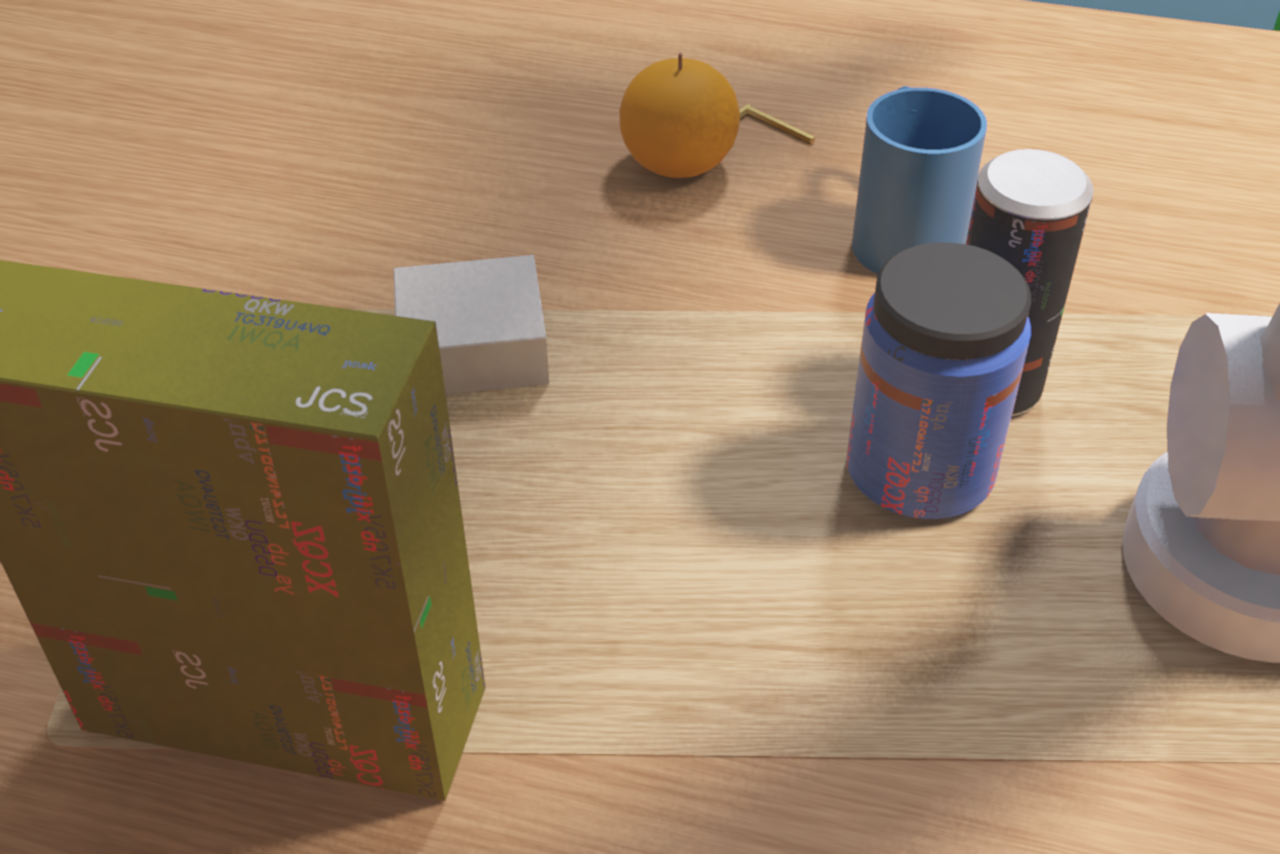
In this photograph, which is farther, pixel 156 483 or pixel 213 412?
pixel 156 483

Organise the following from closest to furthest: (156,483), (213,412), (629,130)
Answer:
(213,412) → (156,483) → (629,130)

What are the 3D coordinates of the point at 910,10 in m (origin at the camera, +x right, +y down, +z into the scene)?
(0.196, -0.301, 1.065)

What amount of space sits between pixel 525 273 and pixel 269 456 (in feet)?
1.119

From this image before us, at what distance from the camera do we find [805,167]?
3.037ft

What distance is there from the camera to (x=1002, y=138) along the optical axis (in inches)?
37.30

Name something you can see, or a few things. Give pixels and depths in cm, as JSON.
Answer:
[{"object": "jar", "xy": [937, 379], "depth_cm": 64.4}]

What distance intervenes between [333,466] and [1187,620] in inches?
15.49

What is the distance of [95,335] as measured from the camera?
492mm

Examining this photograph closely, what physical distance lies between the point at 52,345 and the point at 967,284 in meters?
0.380

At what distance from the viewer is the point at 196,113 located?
3.198 ft

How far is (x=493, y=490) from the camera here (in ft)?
2.392

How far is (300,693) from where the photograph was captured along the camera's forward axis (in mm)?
570

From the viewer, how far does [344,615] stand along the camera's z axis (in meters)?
0.527

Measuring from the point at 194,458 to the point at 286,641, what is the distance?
95 millimetres

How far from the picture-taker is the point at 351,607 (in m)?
0.523

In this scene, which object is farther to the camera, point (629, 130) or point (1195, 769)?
point (629, 130)

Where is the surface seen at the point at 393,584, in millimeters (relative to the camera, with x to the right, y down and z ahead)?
(-85, 54, 508)
